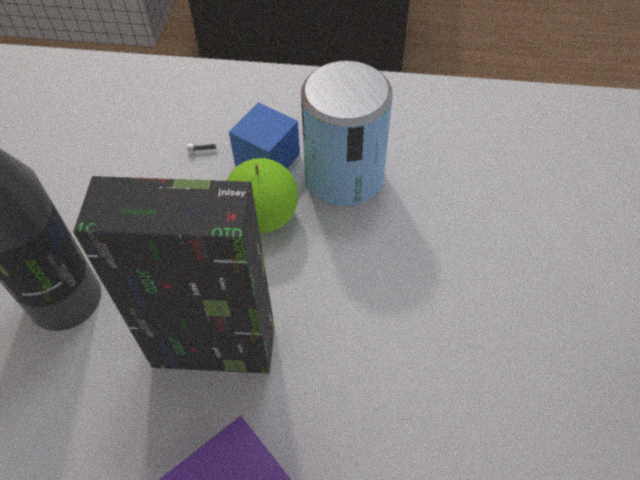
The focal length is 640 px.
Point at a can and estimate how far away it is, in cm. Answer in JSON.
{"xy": [345, 131], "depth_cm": 49.5}
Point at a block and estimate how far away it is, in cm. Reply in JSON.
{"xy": [265, 137], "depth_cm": 56.7}
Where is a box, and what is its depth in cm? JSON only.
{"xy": [182, 269], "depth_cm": 36.7}
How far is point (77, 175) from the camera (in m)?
0.605
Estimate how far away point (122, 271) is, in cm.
37.3
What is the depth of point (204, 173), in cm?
60.4
